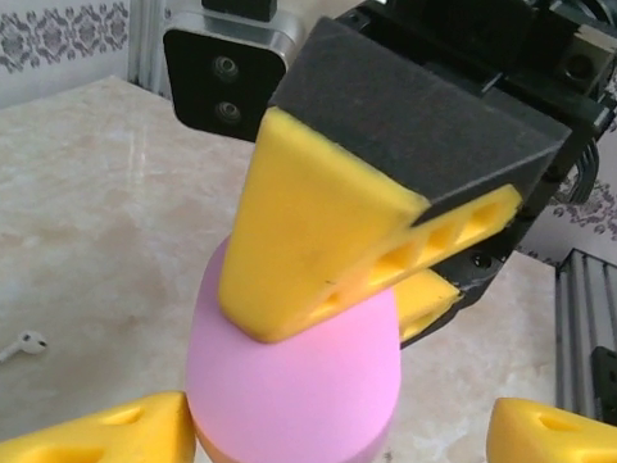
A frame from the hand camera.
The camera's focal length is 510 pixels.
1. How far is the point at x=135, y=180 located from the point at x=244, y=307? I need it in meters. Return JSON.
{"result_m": 0.525}
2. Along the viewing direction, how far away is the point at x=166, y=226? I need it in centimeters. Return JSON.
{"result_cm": 52.9}
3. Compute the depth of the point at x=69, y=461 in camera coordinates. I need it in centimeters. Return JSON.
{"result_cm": 7.2}
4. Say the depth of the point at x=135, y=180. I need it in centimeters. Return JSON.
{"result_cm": 58.4}
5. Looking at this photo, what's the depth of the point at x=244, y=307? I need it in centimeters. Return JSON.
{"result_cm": 9.8}
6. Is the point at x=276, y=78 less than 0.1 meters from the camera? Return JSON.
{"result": false}
